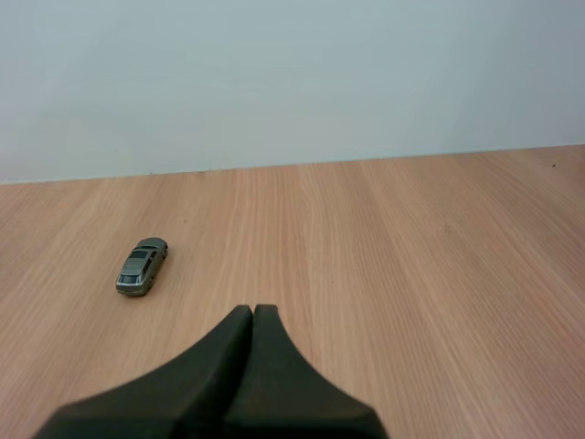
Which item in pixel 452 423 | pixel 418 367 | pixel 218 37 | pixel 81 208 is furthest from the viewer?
pixel 81 208

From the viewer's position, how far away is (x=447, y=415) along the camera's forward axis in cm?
20.8

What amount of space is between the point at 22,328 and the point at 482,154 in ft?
1.783

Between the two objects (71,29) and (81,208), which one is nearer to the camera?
(71,29)

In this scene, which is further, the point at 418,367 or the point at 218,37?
the point at 218,37

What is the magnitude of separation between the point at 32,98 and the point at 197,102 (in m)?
0.196

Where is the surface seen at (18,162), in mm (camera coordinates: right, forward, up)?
(-369, 469, 81)

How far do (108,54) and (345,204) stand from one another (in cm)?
31.6

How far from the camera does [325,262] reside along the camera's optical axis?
32.4 centimetres

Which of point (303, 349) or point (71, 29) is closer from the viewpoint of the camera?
point (303, 349)

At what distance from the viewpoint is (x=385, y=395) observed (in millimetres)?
220

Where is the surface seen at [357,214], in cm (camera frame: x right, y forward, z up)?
(6.8, 38.3, 0.9)

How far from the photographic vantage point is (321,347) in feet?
0.824

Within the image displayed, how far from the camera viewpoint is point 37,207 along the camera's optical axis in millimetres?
433

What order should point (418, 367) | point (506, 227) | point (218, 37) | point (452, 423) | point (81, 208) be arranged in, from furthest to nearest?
point (81, 208) > point (218, 37) > point (506, 227) > point (418, 367) > point (452, 423)

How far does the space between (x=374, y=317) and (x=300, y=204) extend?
173 mm

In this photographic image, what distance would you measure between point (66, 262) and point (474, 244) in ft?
1.290

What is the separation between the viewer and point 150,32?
0.383m

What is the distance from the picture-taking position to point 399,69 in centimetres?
41.8

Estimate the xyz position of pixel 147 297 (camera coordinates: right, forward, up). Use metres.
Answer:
(-0.125, 0.299, -0.063)

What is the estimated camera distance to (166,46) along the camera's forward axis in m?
0.392

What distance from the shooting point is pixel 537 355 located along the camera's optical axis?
0.236 metres

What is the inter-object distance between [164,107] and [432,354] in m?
0.394
